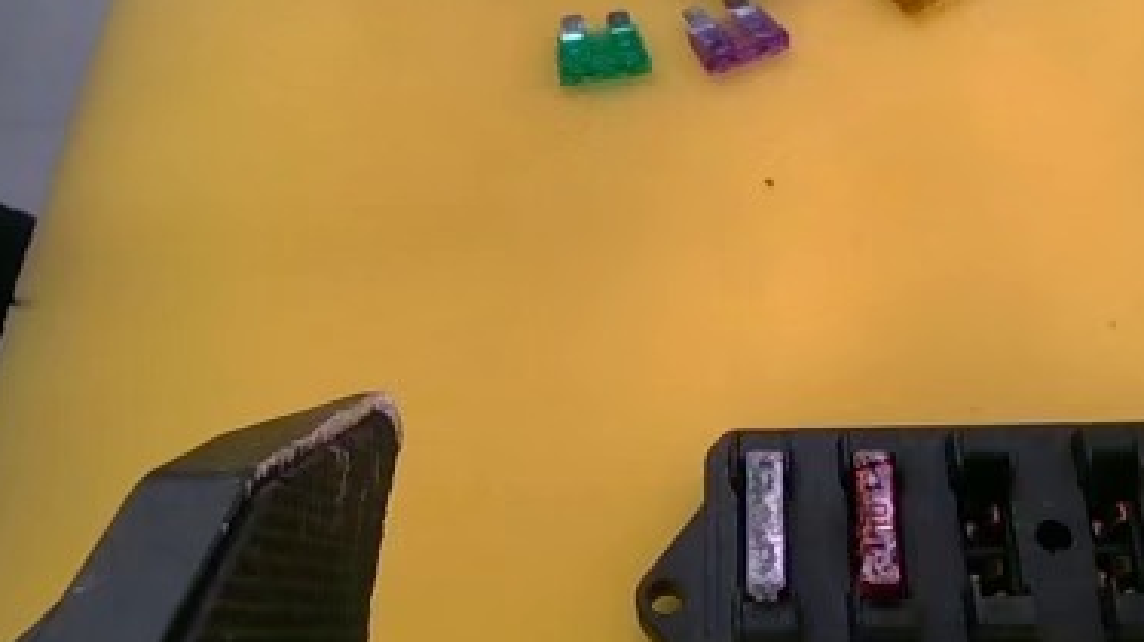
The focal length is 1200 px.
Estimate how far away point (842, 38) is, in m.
0.27
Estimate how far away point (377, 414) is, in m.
0.10
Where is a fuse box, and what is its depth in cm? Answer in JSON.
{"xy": [1004, 606], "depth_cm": 16.6}
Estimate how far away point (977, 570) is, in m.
0.17
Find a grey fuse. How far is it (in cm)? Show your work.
Pixel: (766, 515)
Endpoints: (766, 450), (766, 600)
Size in pixels = 600 - 450 = 150 px
Real size: about 2.3 cm
Depth = focal length * real size / size in pixels = 1200 * 2.3 / 150 = 18.4 cm
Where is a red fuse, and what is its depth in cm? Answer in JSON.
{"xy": [876, 515], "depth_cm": 17.2}
